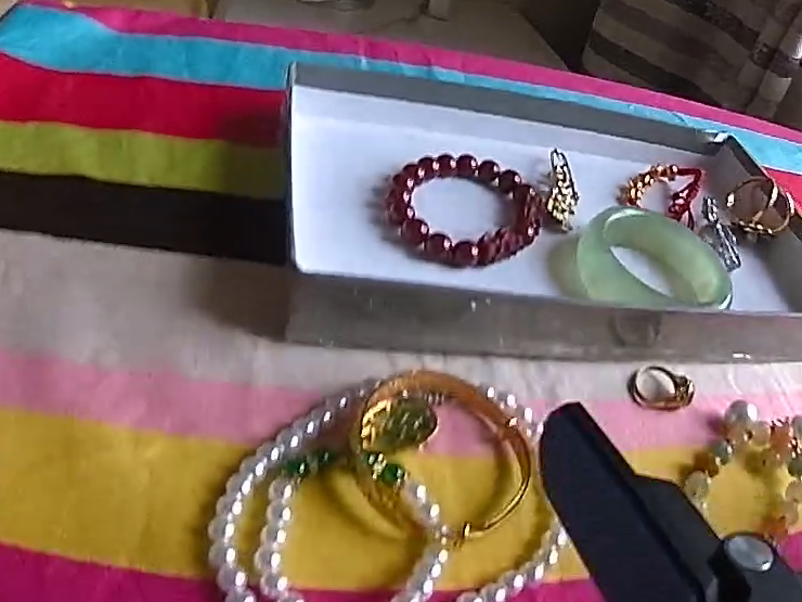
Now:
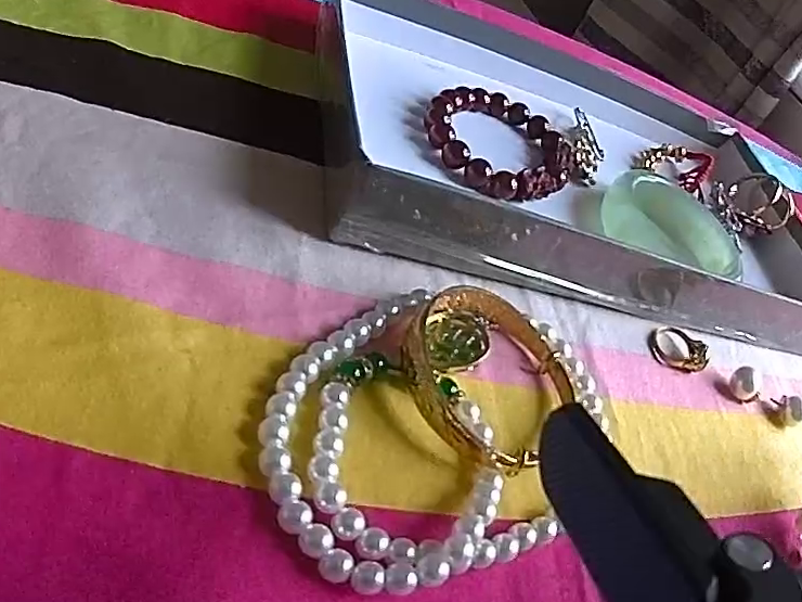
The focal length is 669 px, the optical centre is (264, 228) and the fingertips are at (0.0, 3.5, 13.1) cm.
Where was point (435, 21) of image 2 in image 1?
[397, 90]
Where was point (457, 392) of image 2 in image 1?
[403, 474]
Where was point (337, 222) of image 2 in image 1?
[291, 322]
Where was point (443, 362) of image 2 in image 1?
[391, 446]
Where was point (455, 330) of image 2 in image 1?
[403, 414]
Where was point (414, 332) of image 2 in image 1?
[356, 424]
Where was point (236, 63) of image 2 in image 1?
[202, 173]
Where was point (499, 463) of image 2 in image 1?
[443, 539]
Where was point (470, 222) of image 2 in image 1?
[425, 302]
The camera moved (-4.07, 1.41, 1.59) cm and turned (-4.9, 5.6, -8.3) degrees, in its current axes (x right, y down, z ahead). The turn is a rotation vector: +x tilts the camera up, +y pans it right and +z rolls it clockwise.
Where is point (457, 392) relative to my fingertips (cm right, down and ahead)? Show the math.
In image 1: (403, 474)
Lens distortion: significant, but it mostly cancels in the depth
Without the rotation = (403, 474) rotated by (4.9, -5.6, 8.3) degrees = (302, 420)
Shift in x = 302 - 457 = -155 px
Pixels from centre = 302 - 264 = 38 px
Depth = (focal length * move right - pixels from centre * move ahead) / shift = (669 * (-4.07) - 38 * 1.59) / (-155) = (-2722.83 - 60.42) / (-155) = -2783.25 / (-155) = 18.0 cm
Right of the camera ≈ 5.4 cm
Down from the camera ≈ 4.6 cm
Offset = (right, down, depth) - fingertips = (5.4, 4.6, 18.0) - (0.0, 3.5, 13.1) = (5.4, 1.1, 4.9) cm
If I closed now, would that point be between the fingertips? no
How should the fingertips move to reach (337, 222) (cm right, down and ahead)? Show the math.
In image 1: (291, 322)
Lens distortion: small
Without the rotation = (291, 322) rotated by (4.9, -5.6, 8.3) degrees = (216, 263)
Shift in x = 216 - 337 = -121 px
Pixels from centre = 216 - 264 = -48 px
Depth = (focal length * move right - pixels from centre * move ahead) / shift = (669 * (-4.07) - (-48) * 1.59) / (-121) = (-2722.83 - (-76.32)) / (-121) = -2646.51 / (-121) = 21.9 cm
Right of the camera = (x - centre x) * depth / focal length = (337 - 264) * 21.9 / 669 = 2.4 cm
Down from the camera = (y - centre y) * depth / focal length = (222 - 228) * 21.9 / 669 = -0.2 cm
Offset = (right, down, depth) - fingertips = (2.4, -0.2, 21.9) - (0.0, 3.5, 13.1) = (2.4, -3.7, 8.8) cm
If I closed now, would that point be between the fingertips? no
